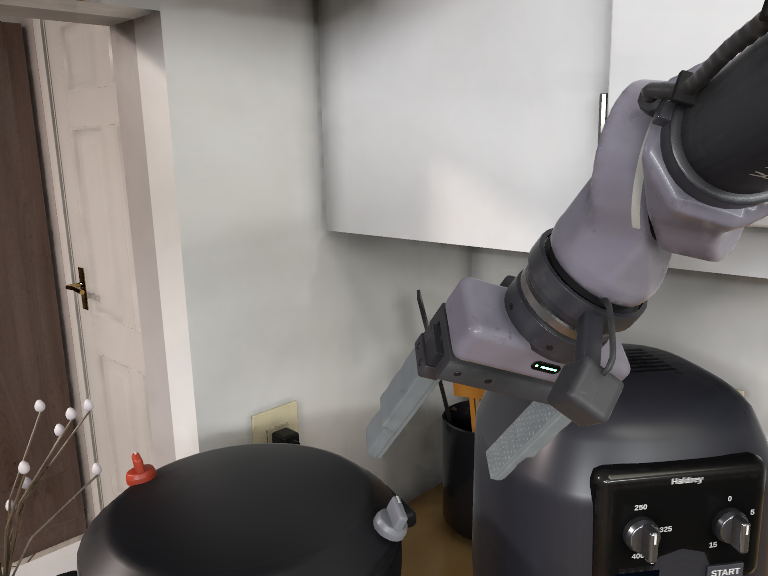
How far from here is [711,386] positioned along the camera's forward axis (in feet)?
2.098

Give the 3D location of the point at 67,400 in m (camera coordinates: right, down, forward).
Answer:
(-1.194, 0.424, 2.576)

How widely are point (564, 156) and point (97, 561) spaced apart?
0.536m

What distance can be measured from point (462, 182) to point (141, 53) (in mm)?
379

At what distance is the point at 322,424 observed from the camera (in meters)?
0.950

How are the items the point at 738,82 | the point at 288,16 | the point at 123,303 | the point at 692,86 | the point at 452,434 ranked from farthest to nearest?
the point at 123,303, the point at 452,434, the point at 288,16, the point at 692,86, the point at 738,82

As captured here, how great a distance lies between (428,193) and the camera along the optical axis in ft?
2.534

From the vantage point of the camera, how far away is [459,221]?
2.454 feet

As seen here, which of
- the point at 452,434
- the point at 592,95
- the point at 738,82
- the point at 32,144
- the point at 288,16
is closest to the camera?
the point at 738,82

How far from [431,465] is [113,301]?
148.4 cm

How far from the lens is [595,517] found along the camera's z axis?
57.5cm

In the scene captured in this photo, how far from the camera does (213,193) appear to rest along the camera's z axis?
0.780 metres

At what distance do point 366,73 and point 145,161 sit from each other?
10.89 inches

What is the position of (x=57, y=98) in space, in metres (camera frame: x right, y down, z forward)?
(-1.086, -0.630, 2.270)

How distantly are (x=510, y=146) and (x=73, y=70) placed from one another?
6.300 feet

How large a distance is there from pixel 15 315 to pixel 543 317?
246.1cm

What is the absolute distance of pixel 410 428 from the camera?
1.089m

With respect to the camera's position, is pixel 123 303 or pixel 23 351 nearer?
pixel 123 303

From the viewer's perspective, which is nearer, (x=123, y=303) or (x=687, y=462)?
(x=687, y=462)

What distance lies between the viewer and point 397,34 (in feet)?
2.510

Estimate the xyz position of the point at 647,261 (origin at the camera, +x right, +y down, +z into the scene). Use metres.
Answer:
(0.130, -0.013, 0.337)

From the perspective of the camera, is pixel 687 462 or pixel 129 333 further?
pixel 129 333

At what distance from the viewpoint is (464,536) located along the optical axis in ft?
3.273
